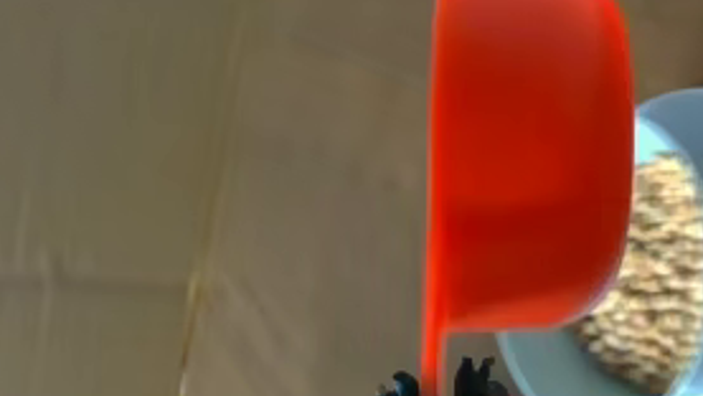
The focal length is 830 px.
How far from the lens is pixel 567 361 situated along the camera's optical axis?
1.119 ft

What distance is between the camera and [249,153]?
964 millimetres

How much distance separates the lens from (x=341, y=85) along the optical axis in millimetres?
744

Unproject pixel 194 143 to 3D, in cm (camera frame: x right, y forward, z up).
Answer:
(-19.3, 104.2, 6.9)

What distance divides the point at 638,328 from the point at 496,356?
17.8 centimetres

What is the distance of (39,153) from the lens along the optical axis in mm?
979

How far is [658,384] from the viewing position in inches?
12.24

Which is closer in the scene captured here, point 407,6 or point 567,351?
point 567,351

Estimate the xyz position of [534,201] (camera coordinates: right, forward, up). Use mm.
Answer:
(21, 93, 0)

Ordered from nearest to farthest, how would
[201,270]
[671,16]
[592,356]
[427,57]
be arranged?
1. [592,356]
2. [671,16]
3. [427,57]
4. [201,270]

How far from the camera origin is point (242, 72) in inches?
40.19

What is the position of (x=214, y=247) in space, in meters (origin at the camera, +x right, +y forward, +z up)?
(-0.169, 1.054, -0.061)

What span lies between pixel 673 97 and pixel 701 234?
6.3cm

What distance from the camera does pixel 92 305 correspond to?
1050 mm

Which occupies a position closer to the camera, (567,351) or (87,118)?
(567,351)

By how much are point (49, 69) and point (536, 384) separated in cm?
78.6

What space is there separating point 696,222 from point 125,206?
833mm

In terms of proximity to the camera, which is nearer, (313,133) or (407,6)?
(407,6)

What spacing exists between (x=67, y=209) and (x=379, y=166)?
0.501m

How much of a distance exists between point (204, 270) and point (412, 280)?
541mm

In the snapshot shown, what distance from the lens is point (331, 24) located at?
0.778m

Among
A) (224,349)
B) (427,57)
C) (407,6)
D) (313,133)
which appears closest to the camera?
(427,57)

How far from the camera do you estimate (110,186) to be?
1.019 meters
